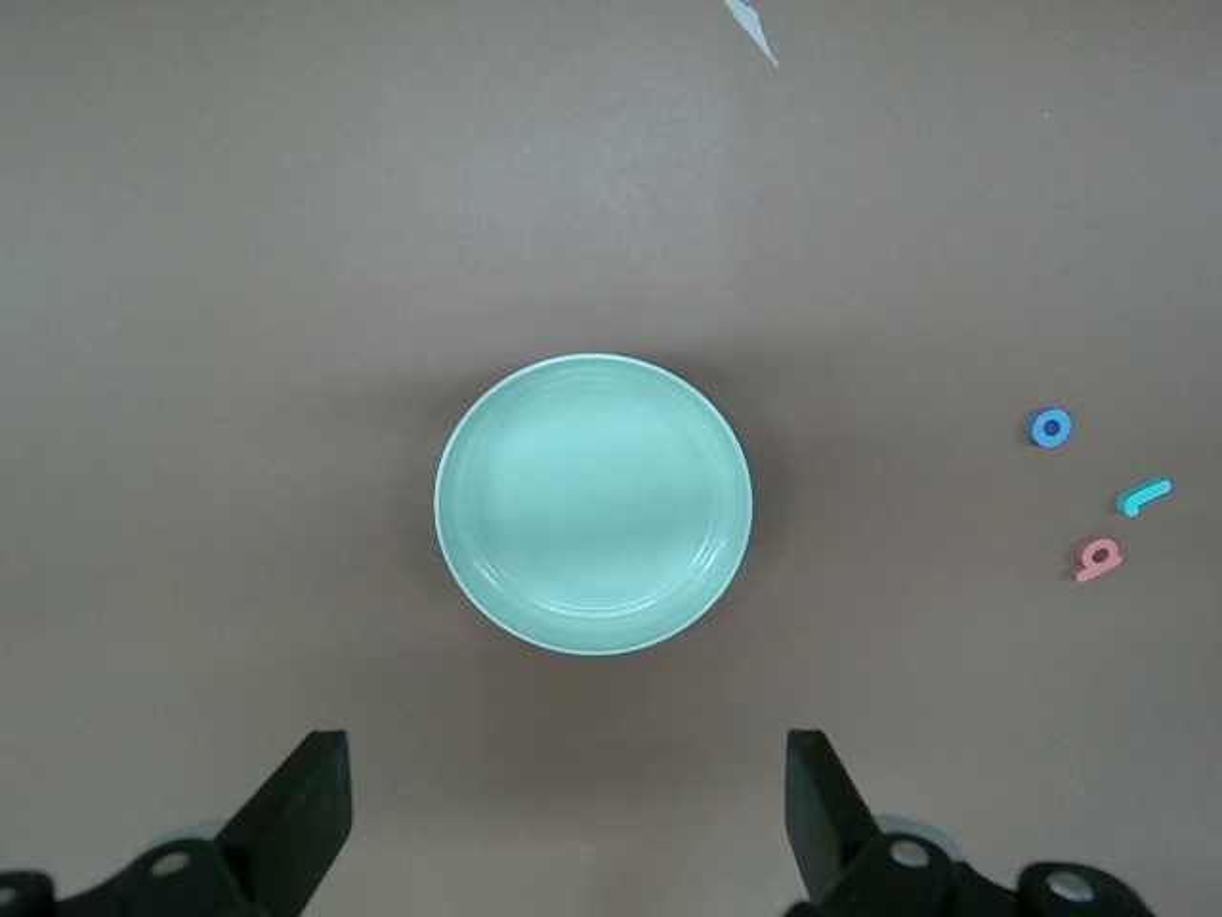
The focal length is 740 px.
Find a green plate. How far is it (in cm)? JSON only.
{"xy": [592, 501], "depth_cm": 48.0}
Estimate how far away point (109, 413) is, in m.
0.463
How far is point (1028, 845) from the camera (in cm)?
56.4
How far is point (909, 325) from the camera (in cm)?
45.9
